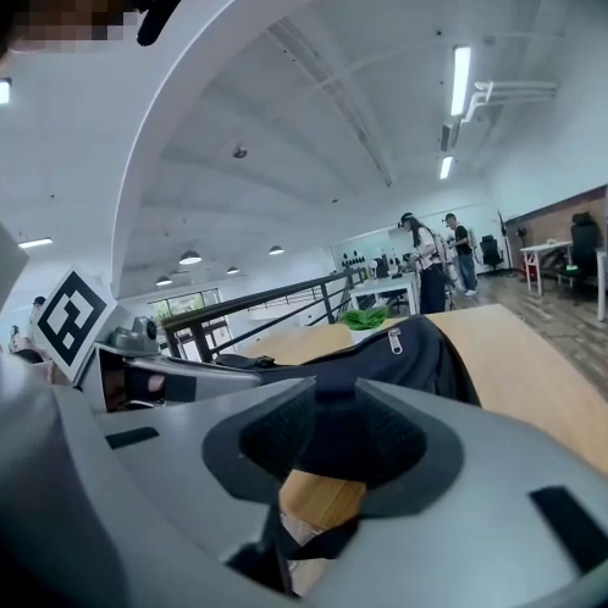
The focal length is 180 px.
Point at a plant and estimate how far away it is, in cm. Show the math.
Position in the image: (371, 318)
Opposite edges: (341, 321), (386, 318)
Span in the image = sqrt((386 - 341)**2 + (321 - 318)**2) = 45 px
True span ~ 12.9 cm
Distance from the camera = focal length * true span / span in the image = 180 * 12.9 / 45 = 51.6 cm
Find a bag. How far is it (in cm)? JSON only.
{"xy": [412, 354], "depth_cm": 18.0}
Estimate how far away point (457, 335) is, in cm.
49.6
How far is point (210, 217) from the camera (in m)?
3.994
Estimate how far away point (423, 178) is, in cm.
461.6
